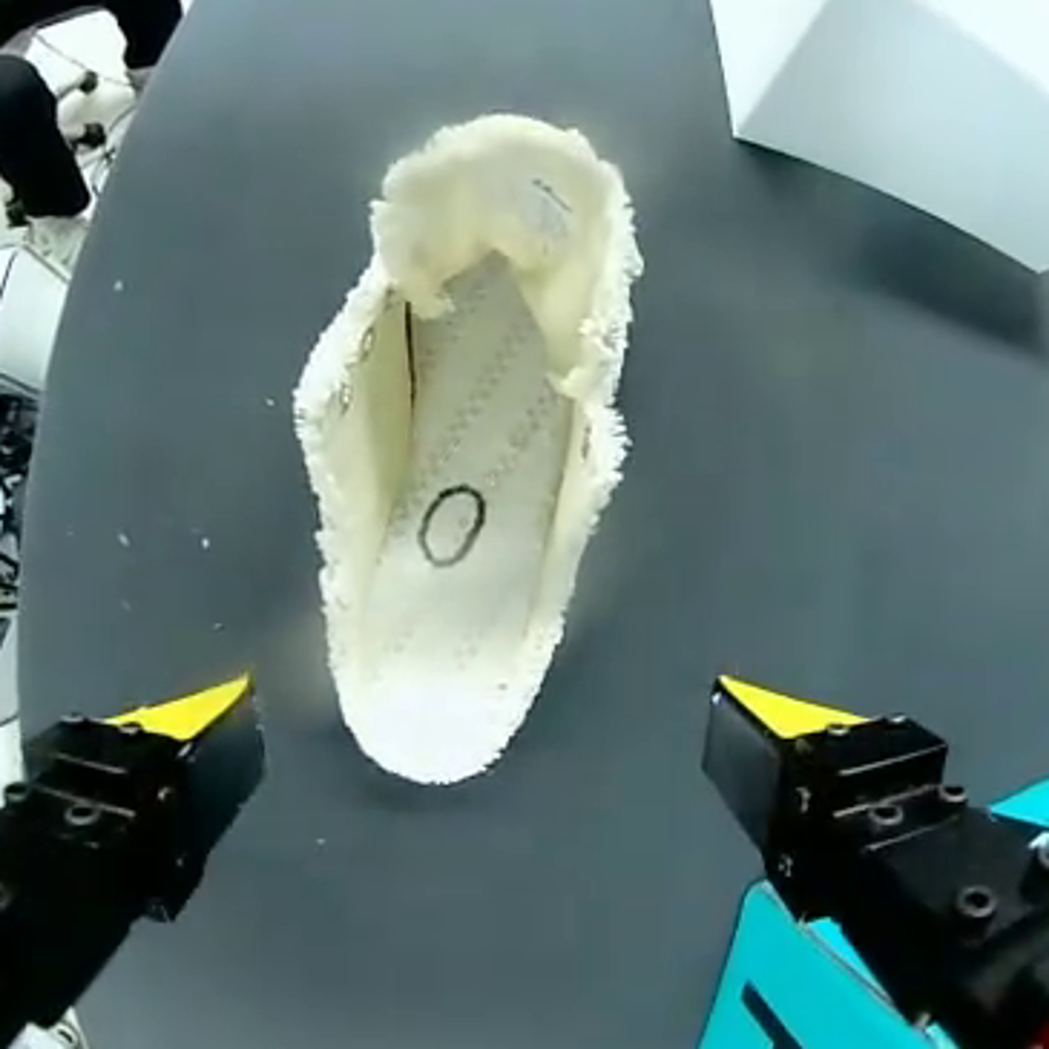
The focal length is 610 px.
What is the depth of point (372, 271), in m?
0.15
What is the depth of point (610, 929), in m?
0.22
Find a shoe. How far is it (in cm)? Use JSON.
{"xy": [458, 421], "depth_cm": 23.8}
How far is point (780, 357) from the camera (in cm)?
26.6
